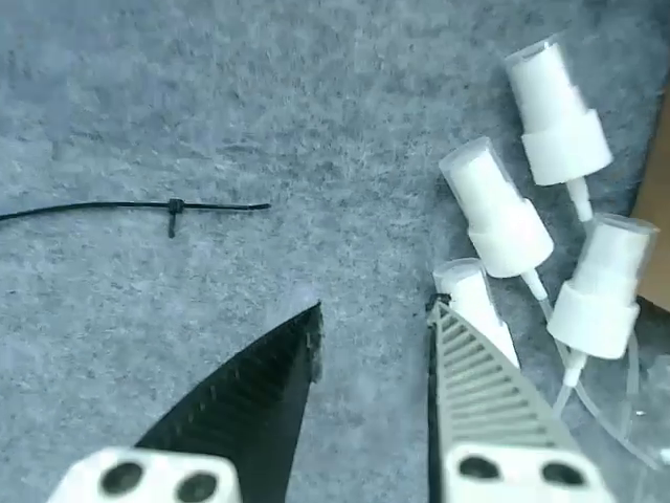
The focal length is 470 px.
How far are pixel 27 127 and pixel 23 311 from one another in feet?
0.232

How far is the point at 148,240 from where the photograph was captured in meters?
0.175

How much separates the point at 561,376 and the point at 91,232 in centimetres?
18.2

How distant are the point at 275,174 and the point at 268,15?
0.052 metres

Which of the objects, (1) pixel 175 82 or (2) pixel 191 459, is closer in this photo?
(2) pixel 191 459

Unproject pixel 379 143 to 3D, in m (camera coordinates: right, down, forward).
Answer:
(0.015, -0.037, 0.162)

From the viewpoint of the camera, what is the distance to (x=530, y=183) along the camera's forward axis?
0.529 feet

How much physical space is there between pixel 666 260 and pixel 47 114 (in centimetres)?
20.6

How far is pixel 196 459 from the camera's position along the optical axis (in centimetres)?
7.8

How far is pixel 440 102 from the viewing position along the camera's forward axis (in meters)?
0.158

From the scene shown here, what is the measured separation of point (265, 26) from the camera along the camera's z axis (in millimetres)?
157

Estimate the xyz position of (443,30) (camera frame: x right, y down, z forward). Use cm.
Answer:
(3.5, -7.1, 15.3)

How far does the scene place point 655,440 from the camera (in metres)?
0.180

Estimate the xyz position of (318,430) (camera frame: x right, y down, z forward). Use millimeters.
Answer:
(-6, 71, 188)

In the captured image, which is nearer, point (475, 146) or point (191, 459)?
point (191, 459)

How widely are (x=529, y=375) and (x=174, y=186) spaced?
14.8 centimetres

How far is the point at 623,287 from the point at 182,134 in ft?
0.494

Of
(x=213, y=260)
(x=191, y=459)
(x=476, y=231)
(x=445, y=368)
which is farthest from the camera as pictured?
(x=213, y=260)

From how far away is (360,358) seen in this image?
18.0 cm

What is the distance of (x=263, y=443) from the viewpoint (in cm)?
8.8

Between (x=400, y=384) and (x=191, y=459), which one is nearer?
(x=191, y=459)

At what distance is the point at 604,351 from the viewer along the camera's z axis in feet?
0.474

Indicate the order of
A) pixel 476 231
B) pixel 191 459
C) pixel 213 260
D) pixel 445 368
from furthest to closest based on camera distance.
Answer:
1. pixel 213 260
2. pixel 476 231
3. pixel 445 368
4. pixel 191 459
